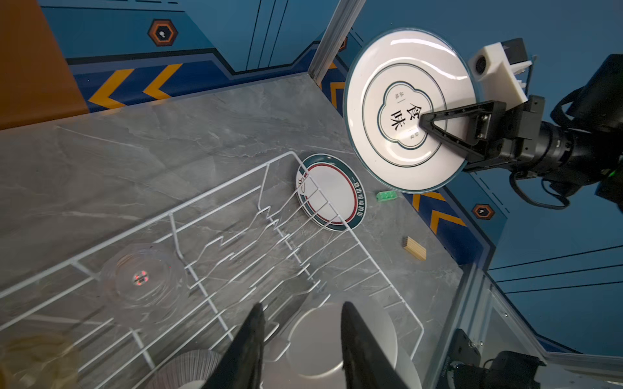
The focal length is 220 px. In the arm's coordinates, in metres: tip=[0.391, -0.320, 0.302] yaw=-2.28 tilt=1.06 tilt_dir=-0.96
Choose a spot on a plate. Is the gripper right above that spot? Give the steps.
Plate: pixel (409, 77)
Where the gripper would land: (220, 328)
Offset right in the picture ≈ 0.139 m
Offset up in the picture ≈ 0.238 m
Picture right, in the arm's axes = (cos(yaw), sin(yaw)) = (cos(-2.28), sin(-2.28)) = (-0.651, -0.759)
Picture up, in the arm's axes = (-sin(yaw), cos(yaw)) = (0.759, -0.651)
Move = offset right × picture right + offset up × picture up = 0.139 × (-0.651, -0.759) + 0.238 × (0.759, -0.651) = (0.090, -0.260) m
New position = tip + move = (0.391, -0.320) + (0.090, -0.260) = (0.481, -0.580) m
Length of the move = √(0.090² + (-0.260)²) = 0.275 m
Lined up (within 0.02 m)? 0.275 ≥ 0.02, so no
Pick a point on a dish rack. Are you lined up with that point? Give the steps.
Dish rack: pixel (254, 250)
Where the gripper would land: (220, 328)
Offset right in the picture ≈ 0.036 m
Offset up in the picture ≈ 0.111 m
Picture right, in the arm's axes = (cos(yaw), sin(yaw)) = (cos(-2.28), sin(-2.28)) = (-0.651, -0.759)
Picture up, in the arm's axes = (-sin(yaw), cos(yaw)) = (0.759, -0.651)
Move = offset right × picture right + offset up × picture up = 0.036 × (-0.651, -0.759) + 0.111 × (0.759, -0.651) = (0.061, -0.100) m
New position = tip + move = (0.391, -0.320) + (0.061, -0.100) = (0.452, -0.420) m
Length of the move = √(0.061² + (-0.100)²) = 0.117 m
Lined up (within 0.02 m)? 0.117 ≥ 0.02, so no
